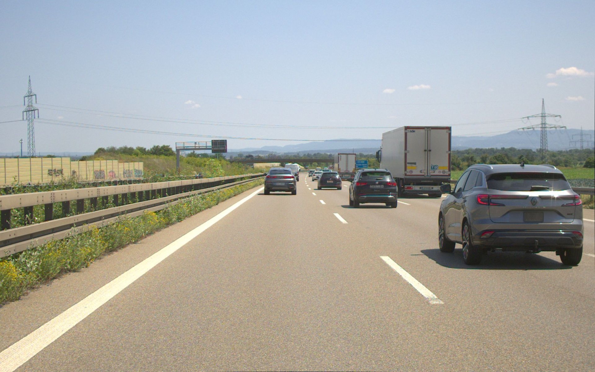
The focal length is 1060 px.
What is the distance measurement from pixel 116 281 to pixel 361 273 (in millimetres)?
3609

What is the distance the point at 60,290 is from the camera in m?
13.3

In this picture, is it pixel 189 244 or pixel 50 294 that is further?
pixel 189 244

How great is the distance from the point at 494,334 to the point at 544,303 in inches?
99.5

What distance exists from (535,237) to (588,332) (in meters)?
4.57

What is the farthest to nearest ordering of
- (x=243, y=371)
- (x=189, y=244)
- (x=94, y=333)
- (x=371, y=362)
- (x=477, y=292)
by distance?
1. (x=189, y=244)
2. (x=477, y=292)
3. (x=94, y=333)
4. (x=371, y=362)
5. (x=243, y=371)

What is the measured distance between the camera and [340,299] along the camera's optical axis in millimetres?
12392

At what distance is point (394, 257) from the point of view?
18.4 m

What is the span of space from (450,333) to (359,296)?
299cm

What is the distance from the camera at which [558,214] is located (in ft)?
48.2

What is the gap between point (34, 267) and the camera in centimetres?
1328

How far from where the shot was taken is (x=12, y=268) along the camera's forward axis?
38.5ft

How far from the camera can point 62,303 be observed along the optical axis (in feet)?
39.5

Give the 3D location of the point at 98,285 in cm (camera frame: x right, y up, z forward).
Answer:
(-256, -133, 1378)

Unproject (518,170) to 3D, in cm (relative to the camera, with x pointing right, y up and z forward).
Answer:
(323, 17, 1538)

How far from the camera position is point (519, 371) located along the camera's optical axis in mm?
8206

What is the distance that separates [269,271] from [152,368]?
7.79 meters

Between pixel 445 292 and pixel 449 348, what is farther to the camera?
pixel 445 292

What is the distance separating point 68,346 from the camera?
9.13 m

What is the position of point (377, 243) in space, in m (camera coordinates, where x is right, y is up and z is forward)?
(1.69, -1.25, 21.91)

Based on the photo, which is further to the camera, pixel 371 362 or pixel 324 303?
pixel 324 303

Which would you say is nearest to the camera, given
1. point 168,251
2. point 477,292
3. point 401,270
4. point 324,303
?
point 324,303

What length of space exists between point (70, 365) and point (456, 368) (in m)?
3.03
